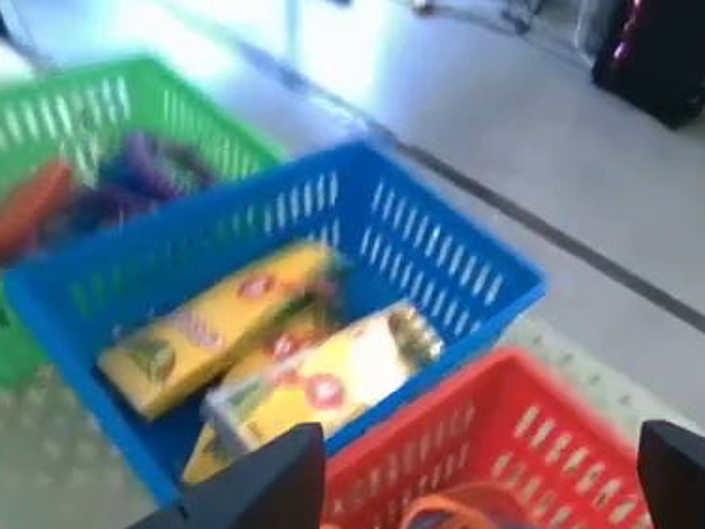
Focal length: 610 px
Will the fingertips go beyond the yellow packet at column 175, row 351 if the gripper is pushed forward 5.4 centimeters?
No
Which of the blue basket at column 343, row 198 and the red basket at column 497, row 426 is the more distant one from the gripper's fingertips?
blue basket
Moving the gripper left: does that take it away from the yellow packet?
No
